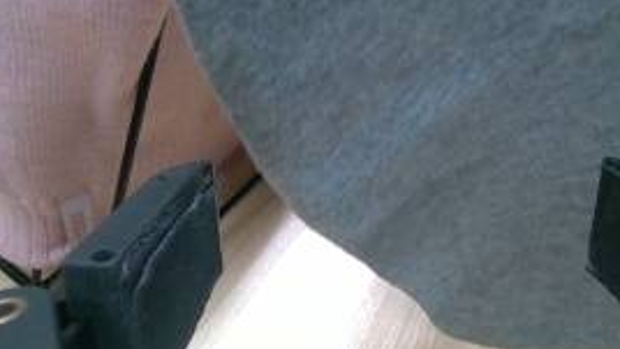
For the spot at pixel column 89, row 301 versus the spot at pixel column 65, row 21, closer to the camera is the spot at pixel column 89, row 301.
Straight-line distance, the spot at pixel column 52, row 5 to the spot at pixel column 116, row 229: 8 centimetres.
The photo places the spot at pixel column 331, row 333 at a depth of 22 centimetres.
